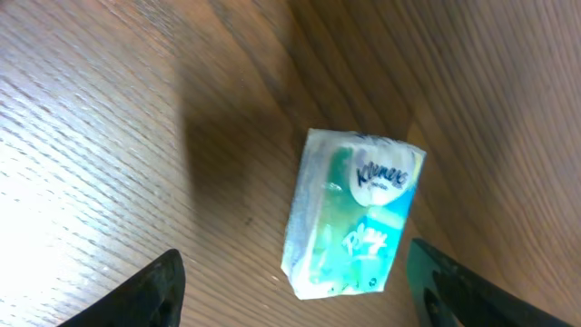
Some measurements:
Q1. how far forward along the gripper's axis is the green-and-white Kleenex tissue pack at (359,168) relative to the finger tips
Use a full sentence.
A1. The gripper's remaining advance to be level with the green-and-white Kleenex tissue pack at (359,168) is 2.8cm.

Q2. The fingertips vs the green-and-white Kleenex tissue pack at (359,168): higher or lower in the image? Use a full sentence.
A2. The fingertips are lower in the image.

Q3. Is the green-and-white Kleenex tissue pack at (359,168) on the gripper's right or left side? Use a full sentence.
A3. Relative to the gripper, the green-and-white Kleenex tissue pack at (359,168) is on the right.

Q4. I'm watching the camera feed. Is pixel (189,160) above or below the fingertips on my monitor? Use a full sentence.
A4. Pixel (189,160) appears above the fingertips in the image.

